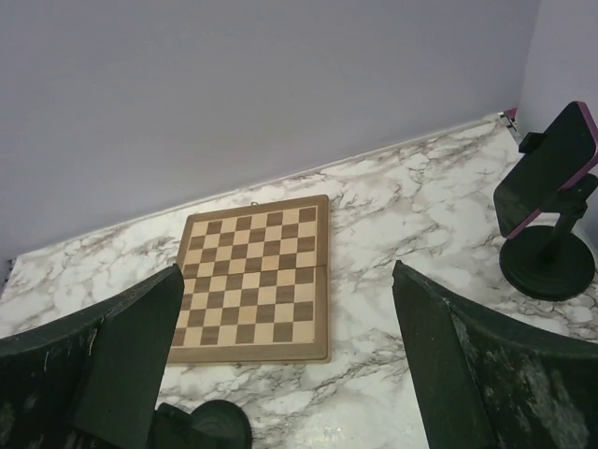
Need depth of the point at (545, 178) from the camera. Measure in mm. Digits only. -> 353
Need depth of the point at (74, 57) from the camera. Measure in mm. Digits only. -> 519
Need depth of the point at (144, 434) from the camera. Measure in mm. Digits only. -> 114
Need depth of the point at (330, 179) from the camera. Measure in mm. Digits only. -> 712
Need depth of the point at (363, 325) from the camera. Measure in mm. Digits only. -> 542
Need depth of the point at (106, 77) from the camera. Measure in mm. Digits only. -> 548
